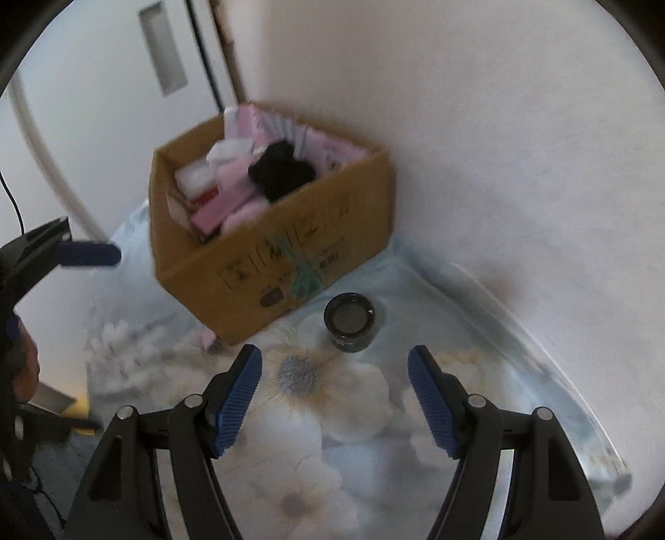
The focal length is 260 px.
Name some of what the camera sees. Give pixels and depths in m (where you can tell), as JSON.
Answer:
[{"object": "box", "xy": [290, 258], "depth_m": 0.161}, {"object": "white door", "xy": [104, 104]}, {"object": "black jar", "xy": [349, 322], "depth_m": 0.178}]

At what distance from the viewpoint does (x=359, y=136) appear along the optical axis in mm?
193

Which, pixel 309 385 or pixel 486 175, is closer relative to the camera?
pixel 486 175

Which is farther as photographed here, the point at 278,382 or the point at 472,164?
the point at 278,382

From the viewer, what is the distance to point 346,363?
0.609 feet

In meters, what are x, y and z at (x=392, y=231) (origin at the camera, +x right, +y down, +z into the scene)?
(0.055, -0.043, 0.224)

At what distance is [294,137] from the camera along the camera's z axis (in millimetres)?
242

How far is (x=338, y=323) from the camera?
178mm

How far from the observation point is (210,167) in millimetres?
267

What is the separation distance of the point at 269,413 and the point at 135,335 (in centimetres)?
18.7

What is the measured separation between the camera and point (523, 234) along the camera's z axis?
11.5 centimetres

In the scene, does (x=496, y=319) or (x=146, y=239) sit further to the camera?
(x=146, y=239)

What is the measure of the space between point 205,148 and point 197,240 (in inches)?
8.72

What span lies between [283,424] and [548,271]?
0.205 meters

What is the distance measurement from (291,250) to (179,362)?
160mm

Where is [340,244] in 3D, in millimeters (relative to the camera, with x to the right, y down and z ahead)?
(6, -25, 182)

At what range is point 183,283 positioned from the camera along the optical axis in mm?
122

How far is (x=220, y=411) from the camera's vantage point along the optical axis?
0.067m
